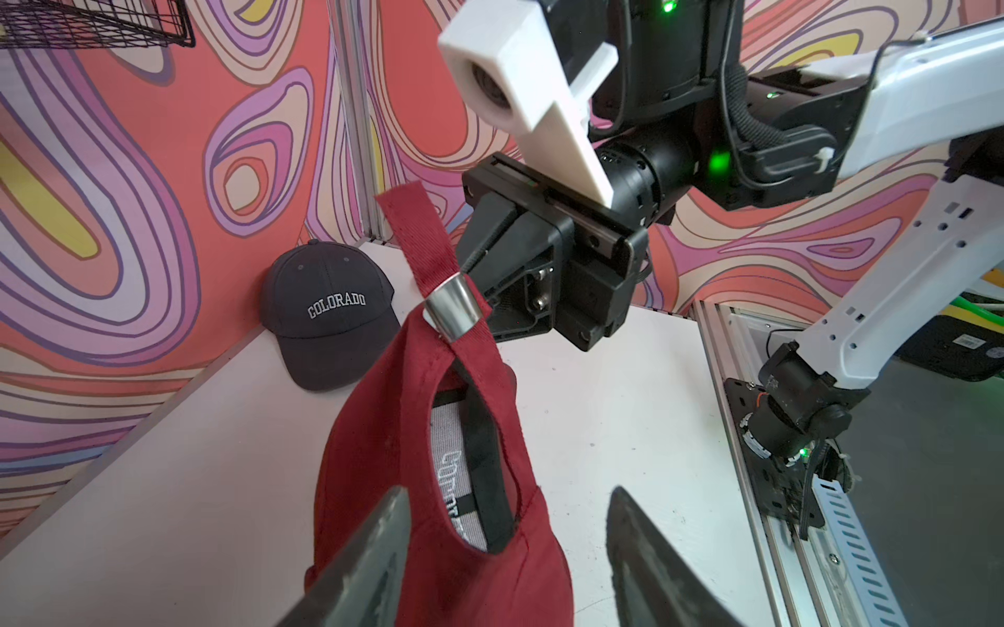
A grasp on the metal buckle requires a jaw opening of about 2 centimeters.
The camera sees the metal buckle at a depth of 14 centimeters.
